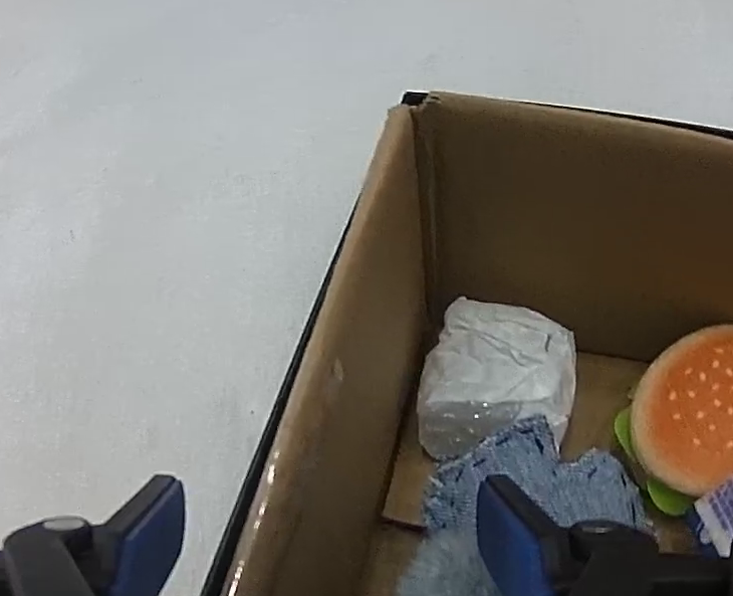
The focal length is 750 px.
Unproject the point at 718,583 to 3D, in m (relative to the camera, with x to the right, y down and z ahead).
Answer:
(0.047, 0.037, 0.086)

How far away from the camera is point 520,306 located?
22.1cm

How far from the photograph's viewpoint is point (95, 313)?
0.938 feet

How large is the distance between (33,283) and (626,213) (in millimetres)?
242

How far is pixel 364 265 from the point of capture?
0.151 meters

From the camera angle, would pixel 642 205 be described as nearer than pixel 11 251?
Yes

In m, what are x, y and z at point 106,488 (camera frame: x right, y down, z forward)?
(-0.088, 0.065, 0.238)

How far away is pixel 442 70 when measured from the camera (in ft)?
1.146

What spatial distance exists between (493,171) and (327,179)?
0.448 ft

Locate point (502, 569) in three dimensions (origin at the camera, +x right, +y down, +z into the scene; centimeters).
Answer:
(2.3, 4.4, 11.6)

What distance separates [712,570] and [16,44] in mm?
489

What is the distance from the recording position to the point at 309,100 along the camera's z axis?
0.348 m

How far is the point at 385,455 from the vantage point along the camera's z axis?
192mm

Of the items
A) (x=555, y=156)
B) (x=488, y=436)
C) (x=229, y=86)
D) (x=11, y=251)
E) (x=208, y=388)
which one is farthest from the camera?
(x=229, y=86)

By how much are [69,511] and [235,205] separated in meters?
0.144

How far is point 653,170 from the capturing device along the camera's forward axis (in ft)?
0.564

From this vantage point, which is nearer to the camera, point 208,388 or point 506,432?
point 506,432

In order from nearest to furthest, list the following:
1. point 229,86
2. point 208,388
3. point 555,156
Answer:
point 555,156 → point 208,388 → point 229,86

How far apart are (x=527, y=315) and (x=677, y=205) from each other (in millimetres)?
55

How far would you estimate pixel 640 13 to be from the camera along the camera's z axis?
14.31 inches

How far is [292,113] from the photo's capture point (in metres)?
0.344

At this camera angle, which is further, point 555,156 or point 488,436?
point 488,436

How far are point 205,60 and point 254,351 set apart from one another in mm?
195
